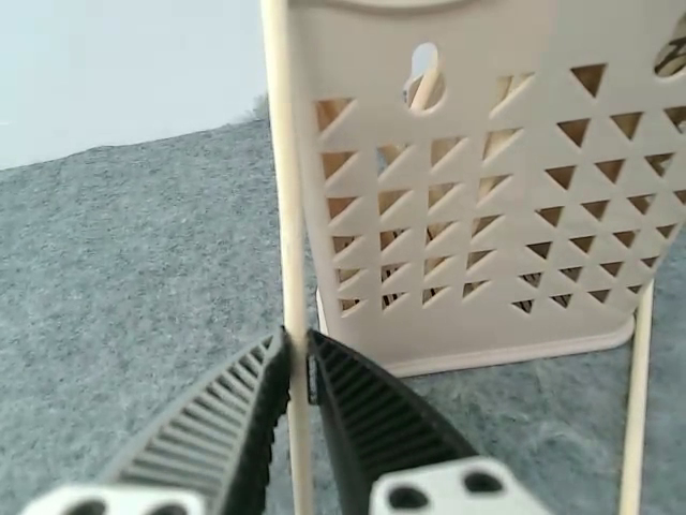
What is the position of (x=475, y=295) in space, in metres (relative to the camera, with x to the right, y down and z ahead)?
(0.062, 0.018, 0.215)

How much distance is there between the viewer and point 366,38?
0.423ft

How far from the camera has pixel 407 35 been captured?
129 mm

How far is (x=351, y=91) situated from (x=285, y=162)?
4.0 centimetres

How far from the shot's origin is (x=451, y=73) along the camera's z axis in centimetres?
13.9

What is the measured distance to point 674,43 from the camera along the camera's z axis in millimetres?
140

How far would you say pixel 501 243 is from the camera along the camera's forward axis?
0.628 ft

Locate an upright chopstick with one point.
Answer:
[277,161]

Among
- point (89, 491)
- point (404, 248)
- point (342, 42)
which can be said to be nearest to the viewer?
point (89, 491)

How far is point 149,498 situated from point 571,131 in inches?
6.06

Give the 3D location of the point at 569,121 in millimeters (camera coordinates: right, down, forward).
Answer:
(74, -42, 154)

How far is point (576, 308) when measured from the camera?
0.227 meters

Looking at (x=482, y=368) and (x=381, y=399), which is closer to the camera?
(x=381, y=399)

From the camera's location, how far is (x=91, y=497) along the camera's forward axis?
7.1 centimetres

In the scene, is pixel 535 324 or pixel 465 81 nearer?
pixel 465 81

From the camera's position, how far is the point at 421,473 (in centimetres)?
7.6

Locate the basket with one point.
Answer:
(482, 215)

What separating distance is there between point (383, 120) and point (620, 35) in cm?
6.8

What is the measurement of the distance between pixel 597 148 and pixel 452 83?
6.0cm
